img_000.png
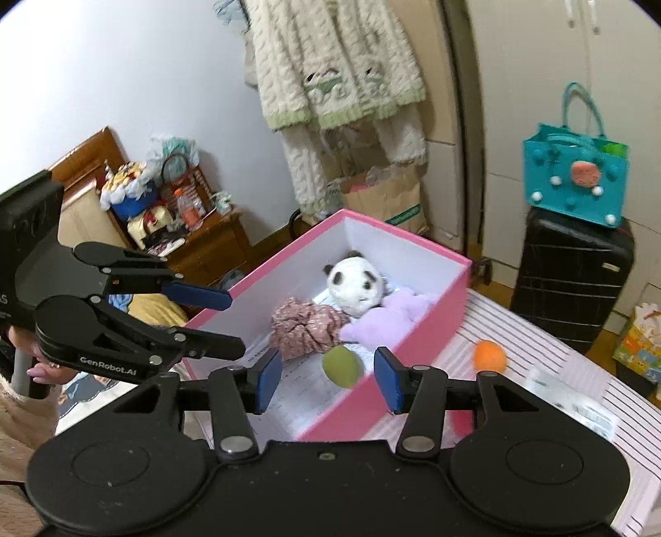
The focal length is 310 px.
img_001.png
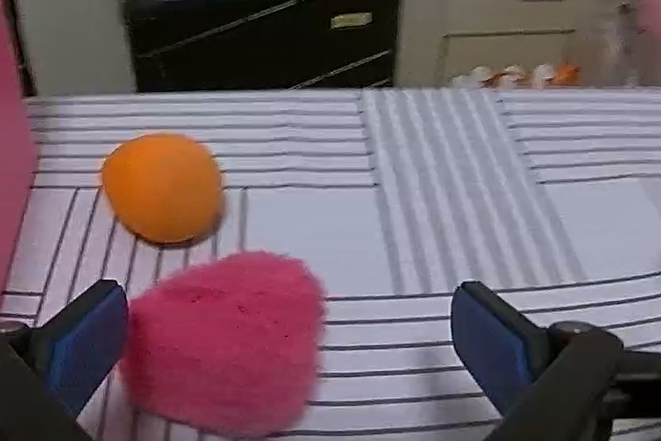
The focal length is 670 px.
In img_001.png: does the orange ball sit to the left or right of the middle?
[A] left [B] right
[A]
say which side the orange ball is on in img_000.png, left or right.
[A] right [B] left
[A]
